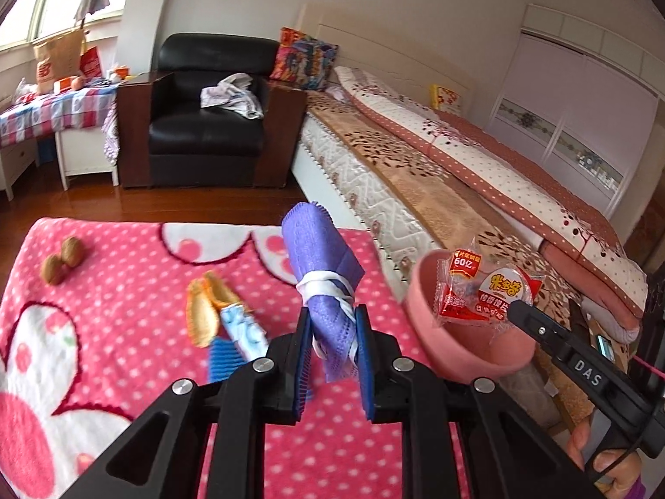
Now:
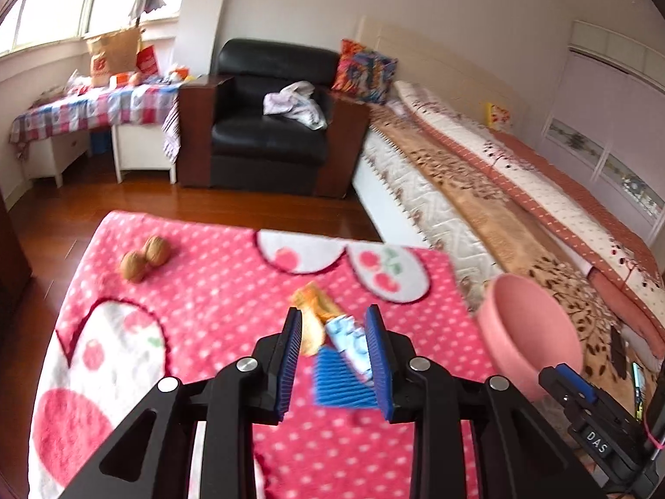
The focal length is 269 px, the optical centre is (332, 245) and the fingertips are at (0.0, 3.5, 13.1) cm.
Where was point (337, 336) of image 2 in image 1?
[230, 325]
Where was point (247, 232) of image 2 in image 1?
[153, 225]
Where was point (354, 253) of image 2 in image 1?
[259, 238]
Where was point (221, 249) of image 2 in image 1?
[129, 245]
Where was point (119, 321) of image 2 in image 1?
[42, 323]
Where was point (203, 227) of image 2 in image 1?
[114, 224]
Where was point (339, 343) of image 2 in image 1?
[232, 333]
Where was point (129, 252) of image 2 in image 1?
[48, 256]
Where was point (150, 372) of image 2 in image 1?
[65, 370]
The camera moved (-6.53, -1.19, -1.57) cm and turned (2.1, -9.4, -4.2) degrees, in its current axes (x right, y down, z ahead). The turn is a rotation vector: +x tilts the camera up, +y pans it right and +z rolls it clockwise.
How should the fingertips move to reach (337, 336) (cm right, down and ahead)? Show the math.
In image 1: (230, 325)
Lens distortion: too large to triangulate
Estimated depth ~ 25.0 cm
Right of the camera ~ 0.4 cm
Down from the camera ~ 8.8 cm
From the fingertips = (right, down, depth) - fingertips = (0.4, 8.8, 25.0) - (0.0, 3.5, 13.1) = (0.4, 5.3, 11.9) cm
Would the fingertips close on that exact spot? no
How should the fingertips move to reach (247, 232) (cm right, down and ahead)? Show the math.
In image 1: (153, 225)
Lens distortion: too large to triangulate
Estimated depth ~ 33.7 cm
Right of the camera ~ -11.1 cm
Down from the camera ~ -1.7 cm
From the fingertips = (right, down, depth) - fingertips = (-11.1, -1.7, 33.7) - (0.0, 3.5, 13.1) = (-11.1, -5.2, 20.6) cm
Would the fingertips close on that exact spot? no
